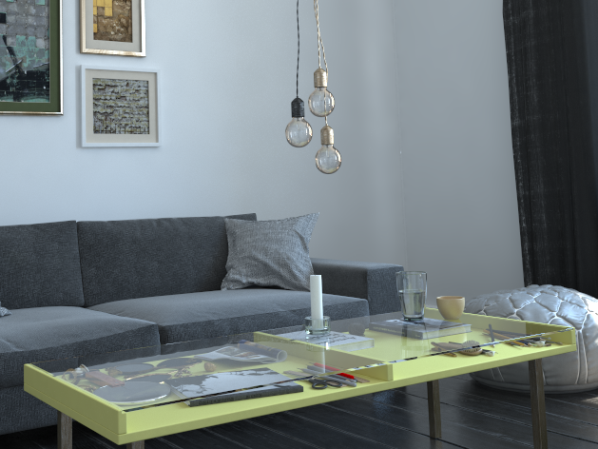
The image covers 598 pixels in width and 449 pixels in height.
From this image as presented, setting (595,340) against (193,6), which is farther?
(193,6)

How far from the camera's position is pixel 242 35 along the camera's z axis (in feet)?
15.0

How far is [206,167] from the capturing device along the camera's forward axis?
446 centimetres

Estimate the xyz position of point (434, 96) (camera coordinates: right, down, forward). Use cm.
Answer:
(81, -76, 499)

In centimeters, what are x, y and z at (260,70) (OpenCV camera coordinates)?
(-22, -86, 465)

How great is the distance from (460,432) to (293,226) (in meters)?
1.33

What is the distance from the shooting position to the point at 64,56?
3.99 metres

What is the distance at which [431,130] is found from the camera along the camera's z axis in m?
5.03

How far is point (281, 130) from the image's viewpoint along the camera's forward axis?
187 inches

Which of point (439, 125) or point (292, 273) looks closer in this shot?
point (292, 273)

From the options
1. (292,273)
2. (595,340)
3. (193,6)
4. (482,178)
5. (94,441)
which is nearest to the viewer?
(94,441)

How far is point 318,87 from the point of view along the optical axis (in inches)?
88.7

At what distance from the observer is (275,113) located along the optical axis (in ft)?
15.5

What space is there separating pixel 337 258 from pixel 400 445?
7.33ft

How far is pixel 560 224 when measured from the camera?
13.7 ft

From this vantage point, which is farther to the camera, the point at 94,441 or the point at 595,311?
the point at 595,311

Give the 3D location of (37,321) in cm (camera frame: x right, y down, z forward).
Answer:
(-95, 34, 307)

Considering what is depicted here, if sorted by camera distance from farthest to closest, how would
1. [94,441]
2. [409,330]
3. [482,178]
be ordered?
[409,330] → [482,178] → [94,441]

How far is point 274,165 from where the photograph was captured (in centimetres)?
471

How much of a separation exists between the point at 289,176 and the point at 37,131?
1.47m

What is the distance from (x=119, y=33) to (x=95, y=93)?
0.34m

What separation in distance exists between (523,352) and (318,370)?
22.4ft

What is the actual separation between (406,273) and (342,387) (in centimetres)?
81
